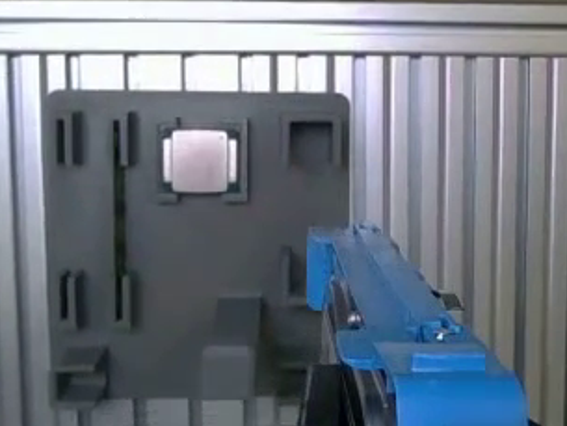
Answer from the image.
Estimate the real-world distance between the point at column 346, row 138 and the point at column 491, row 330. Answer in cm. 17.8
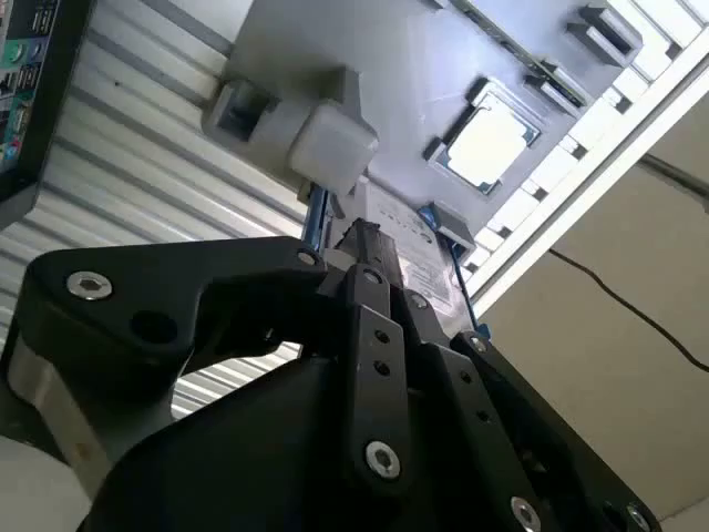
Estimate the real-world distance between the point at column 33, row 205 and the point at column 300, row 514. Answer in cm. 34.7
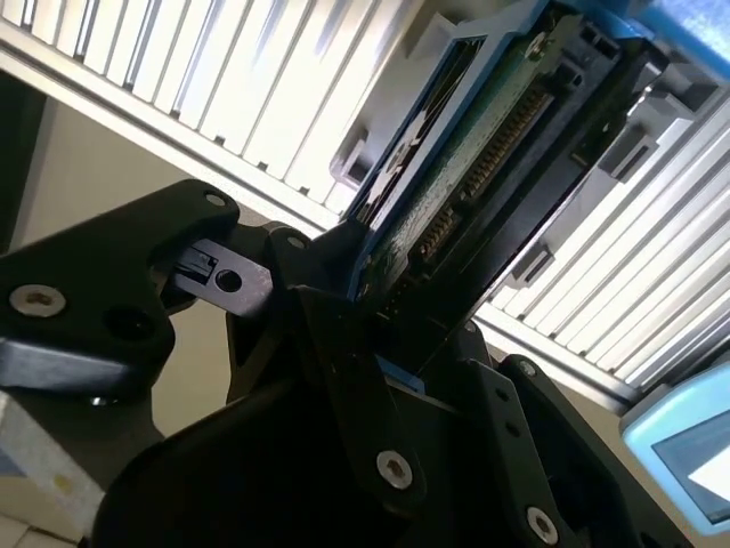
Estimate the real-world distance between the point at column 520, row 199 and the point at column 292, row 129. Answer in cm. 29.6
